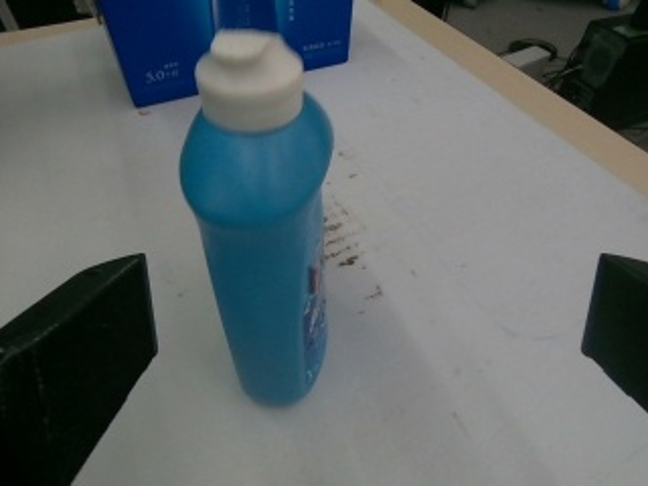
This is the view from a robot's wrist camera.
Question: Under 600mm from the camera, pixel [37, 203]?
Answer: yes

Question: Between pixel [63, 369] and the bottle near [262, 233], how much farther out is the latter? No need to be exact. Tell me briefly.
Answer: About 76mm further away.

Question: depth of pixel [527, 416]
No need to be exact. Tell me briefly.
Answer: Roughly 252mm from the viewpoint.

